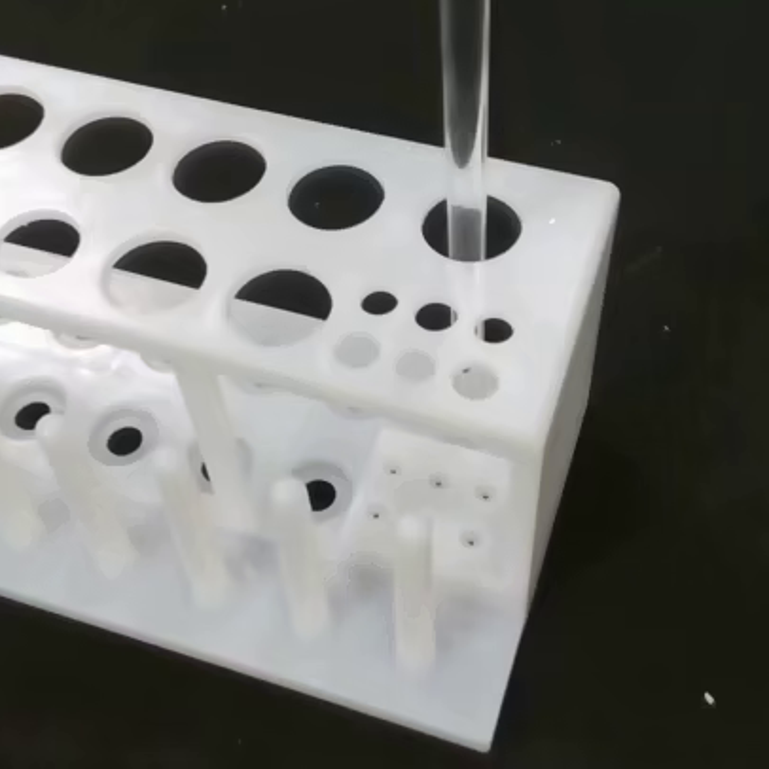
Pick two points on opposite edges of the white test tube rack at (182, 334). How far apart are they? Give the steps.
True span ≈ 13.2 cm
Opposite edges: (95, 624), (204, 101)
Span in the image = √((204 - 95)² + (624 - 101)²) = 534 px
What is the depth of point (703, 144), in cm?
38.2
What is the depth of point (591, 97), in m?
0.40
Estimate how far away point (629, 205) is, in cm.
36.8
